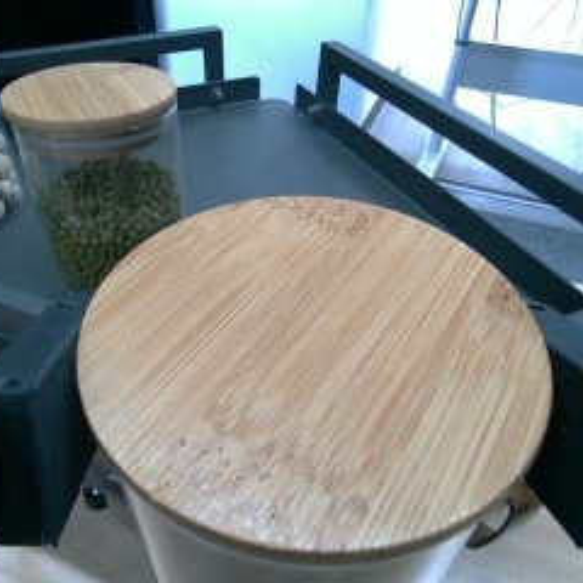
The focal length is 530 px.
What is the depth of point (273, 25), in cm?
164.2
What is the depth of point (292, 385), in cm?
6.7
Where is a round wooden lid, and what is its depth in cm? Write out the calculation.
Position in the image: (314, 380)
Edge pixels: (78, 378), (550, 378)
Apparent size = 550 − 78 = 472 px
Actual size ≈ 6.2 cm
Distance from the camera = focal length × actual size / apparent size = 530 × 6.2 / 472 = 7.0 cm
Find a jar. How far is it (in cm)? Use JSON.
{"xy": [88, 115], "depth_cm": 18.4}
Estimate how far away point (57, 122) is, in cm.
18.0
